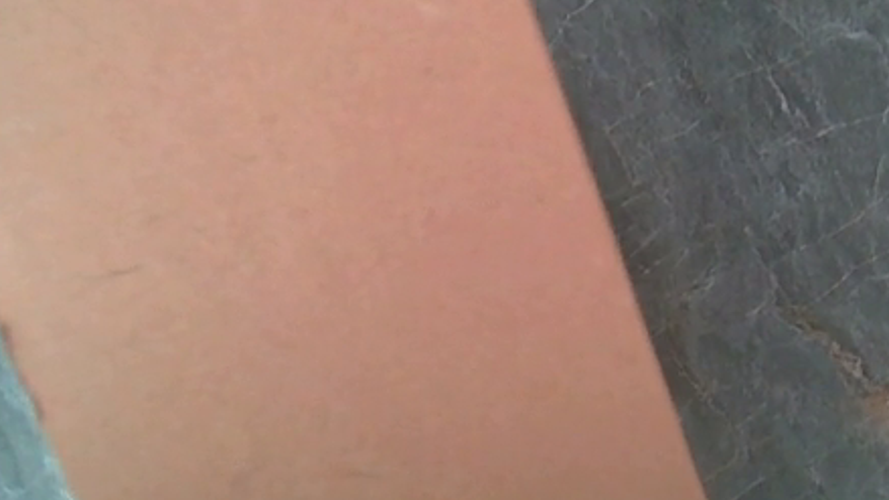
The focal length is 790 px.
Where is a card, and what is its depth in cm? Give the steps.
Pixel: (310, 292)
Endpoints: (28, 384), (594, 183)
Size in pixels = √((594 - 28)² + (384 - 183)²) = 601 px
Physical size ≈ 3.9 cm
Depth = focal length × physical size / size in pixels = 790 × 3.9 / 601 = 5.1 cm
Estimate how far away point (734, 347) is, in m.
0.165
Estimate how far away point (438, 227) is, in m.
0.052
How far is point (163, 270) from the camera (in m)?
0.050
